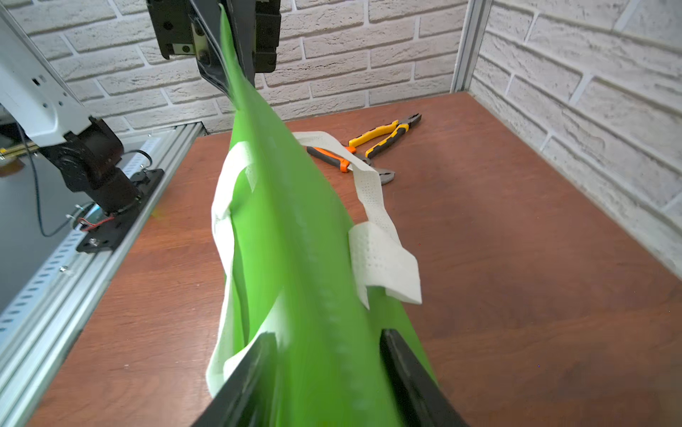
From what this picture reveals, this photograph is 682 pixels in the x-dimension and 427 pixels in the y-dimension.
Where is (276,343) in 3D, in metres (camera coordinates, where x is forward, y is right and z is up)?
(0.082, -0.018, -0.043)

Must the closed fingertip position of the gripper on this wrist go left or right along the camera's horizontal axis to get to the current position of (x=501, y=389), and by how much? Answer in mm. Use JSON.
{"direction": "right", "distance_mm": 152}

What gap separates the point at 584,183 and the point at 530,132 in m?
0.133

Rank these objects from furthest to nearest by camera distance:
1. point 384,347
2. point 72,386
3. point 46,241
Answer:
point 46,241 > point 72,386 > point 384,347

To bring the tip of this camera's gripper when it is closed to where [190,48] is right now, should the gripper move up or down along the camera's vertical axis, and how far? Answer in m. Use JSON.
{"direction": "up", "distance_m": 0.183}

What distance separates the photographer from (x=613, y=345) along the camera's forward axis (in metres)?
0.220

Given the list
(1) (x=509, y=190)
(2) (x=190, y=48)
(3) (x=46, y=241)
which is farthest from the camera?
(3) (x=46, y=241)

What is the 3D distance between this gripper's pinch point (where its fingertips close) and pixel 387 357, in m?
0.023

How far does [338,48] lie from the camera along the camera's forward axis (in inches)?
22.39

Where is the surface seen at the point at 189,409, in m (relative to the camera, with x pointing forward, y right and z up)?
(0.237, -0.138, -0.184)

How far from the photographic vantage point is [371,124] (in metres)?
0.539

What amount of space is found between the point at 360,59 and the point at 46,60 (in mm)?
728

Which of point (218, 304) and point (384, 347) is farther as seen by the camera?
point (218, 304)

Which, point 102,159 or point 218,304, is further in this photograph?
point 102,159

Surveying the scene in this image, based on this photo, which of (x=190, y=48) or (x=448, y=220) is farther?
(x=448, y=220)

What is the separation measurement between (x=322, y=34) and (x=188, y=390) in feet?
2.100

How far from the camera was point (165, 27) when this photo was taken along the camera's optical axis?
0.648 ft

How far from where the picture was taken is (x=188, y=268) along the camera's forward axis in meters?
0.351

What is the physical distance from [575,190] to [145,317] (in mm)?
614

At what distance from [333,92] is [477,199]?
1.455 feet

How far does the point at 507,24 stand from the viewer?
480mm

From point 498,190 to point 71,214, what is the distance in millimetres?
763

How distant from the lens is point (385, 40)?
1.850 feet

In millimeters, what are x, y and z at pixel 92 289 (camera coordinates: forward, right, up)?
(347, -344, -109)

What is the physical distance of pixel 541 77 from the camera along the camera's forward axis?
16.43 inches

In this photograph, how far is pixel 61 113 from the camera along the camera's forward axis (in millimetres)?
344

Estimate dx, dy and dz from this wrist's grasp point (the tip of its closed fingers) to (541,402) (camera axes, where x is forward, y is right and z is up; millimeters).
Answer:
(107, 180, -101)
